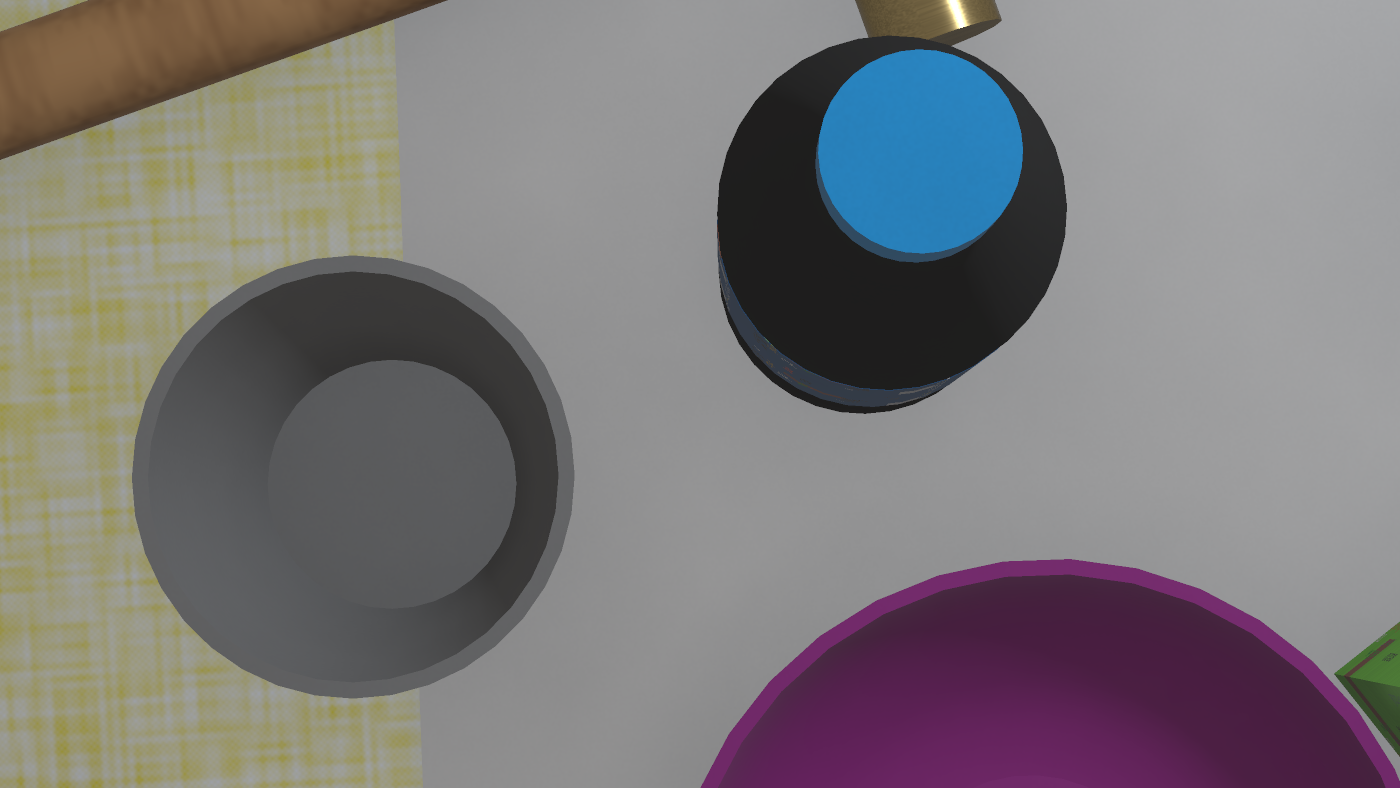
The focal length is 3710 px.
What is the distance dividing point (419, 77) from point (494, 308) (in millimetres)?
102

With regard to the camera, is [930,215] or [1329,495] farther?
[1329,495]

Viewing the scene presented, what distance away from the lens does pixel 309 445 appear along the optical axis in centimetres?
76.9

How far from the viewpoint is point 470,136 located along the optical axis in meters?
0.776

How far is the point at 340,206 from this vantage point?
77.7 centimetres

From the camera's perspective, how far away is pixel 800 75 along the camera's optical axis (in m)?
0.630

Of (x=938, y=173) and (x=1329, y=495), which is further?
(x=1329, y=495)

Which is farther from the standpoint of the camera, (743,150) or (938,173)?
(743,150)

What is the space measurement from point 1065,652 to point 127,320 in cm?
20.7

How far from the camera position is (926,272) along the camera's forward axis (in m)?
0.580

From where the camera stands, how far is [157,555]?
688mm

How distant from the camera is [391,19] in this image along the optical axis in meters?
0.763

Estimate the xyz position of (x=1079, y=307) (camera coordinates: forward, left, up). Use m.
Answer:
(0.774, -0.079, 0.018)

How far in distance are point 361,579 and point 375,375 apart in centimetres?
4.2

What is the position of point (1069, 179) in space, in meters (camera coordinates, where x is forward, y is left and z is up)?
(0.775, -0.077, 0.045)

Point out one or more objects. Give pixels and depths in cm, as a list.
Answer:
- bottle (885,222): 54.3 cm

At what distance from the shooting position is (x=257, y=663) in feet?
2.255

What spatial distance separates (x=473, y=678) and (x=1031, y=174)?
0.209 meters
